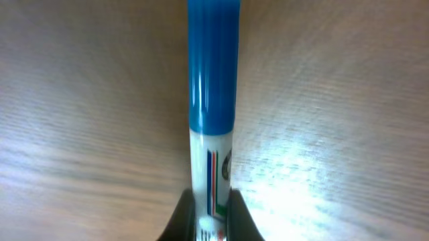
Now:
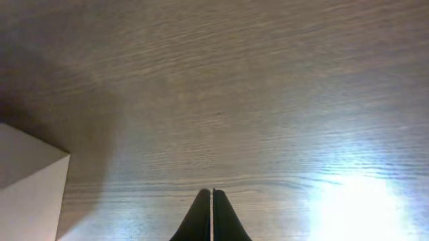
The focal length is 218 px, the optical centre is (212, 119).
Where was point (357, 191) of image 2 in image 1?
out of view
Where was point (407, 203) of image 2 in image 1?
out of view
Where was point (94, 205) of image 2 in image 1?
out of view
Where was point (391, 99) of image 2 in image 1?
out of view
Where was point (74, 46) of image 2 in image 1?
out of view
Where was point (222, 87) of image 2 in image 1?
out of view
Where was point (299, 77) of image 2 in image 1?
out of view
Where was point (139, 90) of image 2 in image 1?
out of view
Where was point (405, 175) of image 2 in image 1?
out of view
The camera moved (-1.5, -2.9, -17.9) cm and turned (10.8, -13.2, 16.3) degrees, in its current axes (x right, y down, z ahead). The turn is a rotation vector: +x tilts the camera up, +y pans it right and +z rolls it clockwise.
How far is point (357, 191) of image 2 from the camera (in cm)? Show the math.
Match in image 1: out of view, so can't triangulate
Estimated depth: about 26.2 cm
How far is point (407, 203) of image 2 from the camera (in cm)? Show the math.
Match in image 1: out of view, so can't triangulate
Estimated depth: about 25.6 cm
